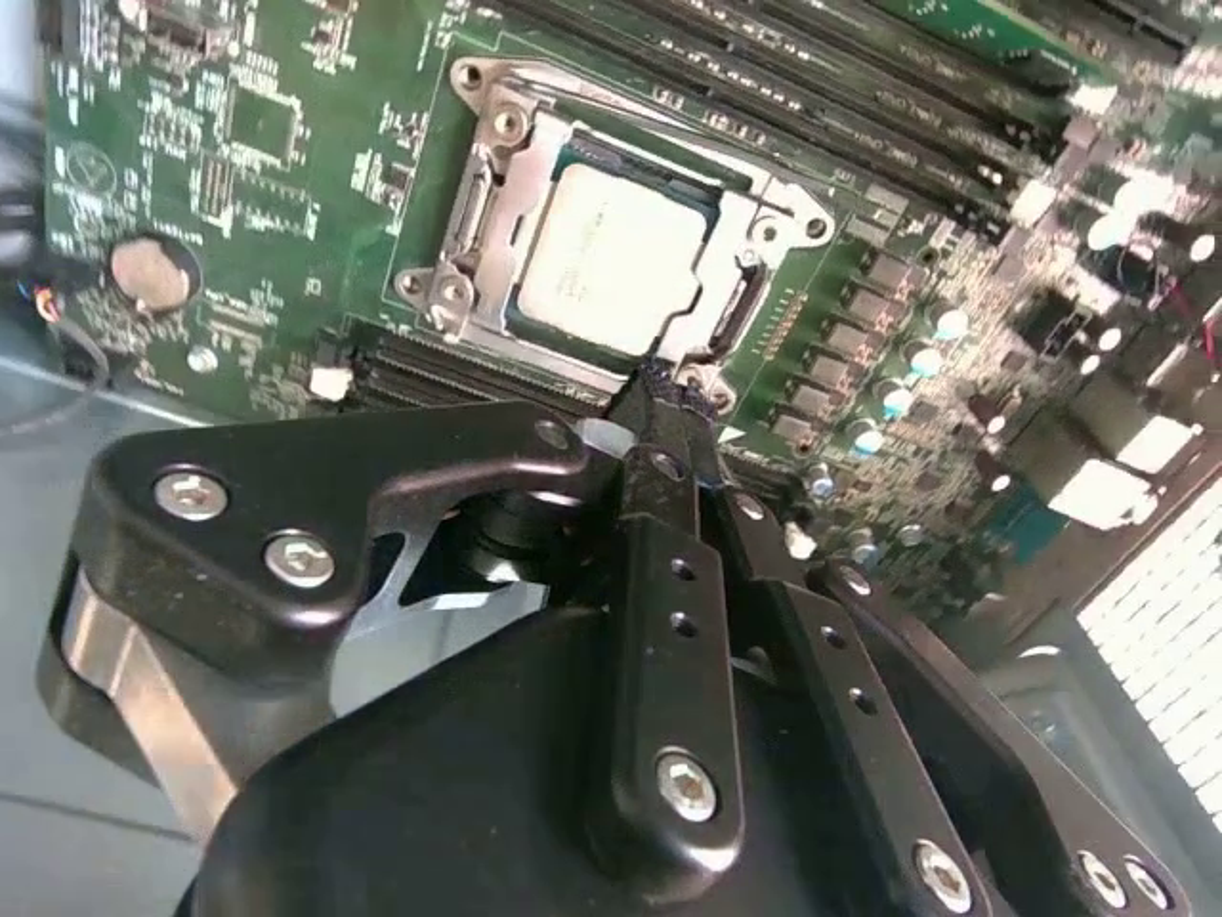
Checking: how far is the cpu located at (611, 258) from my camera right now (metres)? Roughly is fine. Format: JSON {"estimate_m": 0.19}
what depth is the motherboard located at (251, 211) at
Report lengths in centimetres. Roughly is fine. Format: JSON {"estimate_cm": 20}
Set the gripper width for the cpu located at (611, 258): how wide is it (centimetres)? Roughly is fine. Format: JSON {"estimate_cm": 4}
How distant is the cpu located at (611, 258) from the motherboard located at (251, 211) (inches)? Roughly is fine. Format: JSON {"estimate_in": 4}
